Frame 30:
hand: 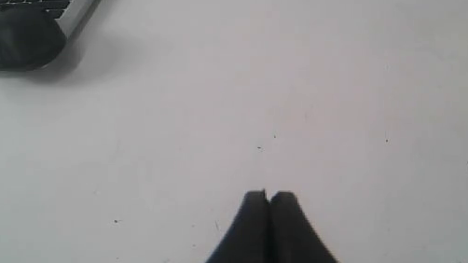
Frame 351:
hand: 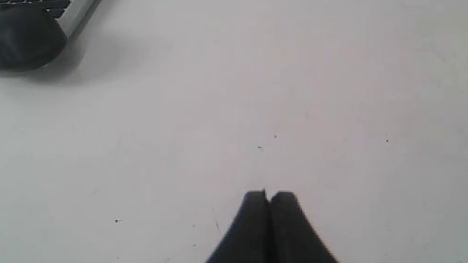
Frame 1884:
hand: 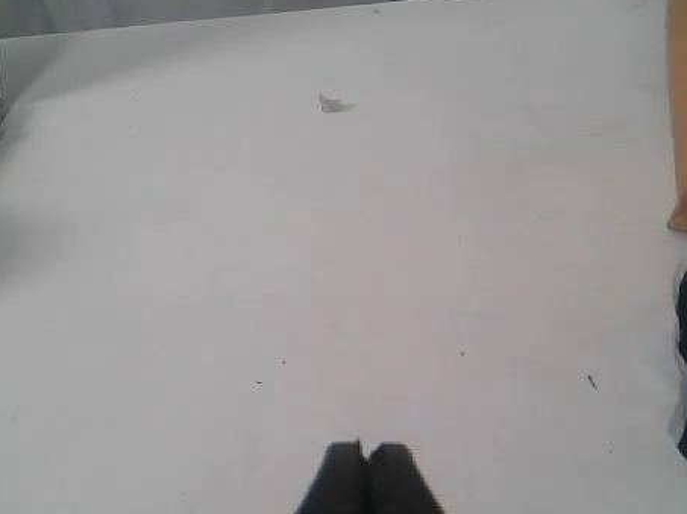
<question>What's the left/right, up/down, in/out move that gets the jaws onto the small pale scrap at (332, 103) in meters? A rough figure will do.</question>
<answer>0.02m left, 0.01m up and 0.44m forward</answer>
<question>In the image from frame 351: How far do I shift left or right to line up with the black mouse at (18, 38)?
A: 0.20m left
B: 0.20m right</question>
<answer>A: 0.20m left</answer>
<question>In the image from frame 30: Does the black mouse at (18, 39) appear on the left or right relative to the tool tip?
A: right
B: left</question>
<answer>B: left</answer>
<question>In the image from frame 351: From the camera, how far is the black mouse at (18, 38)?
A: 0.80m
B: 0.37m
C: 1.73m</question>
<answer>B: 0.37m</answer>
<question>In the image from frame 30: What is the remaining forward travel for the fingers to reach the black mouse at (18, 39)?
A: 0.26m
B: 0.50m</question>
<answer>A: 0.26m</answer>
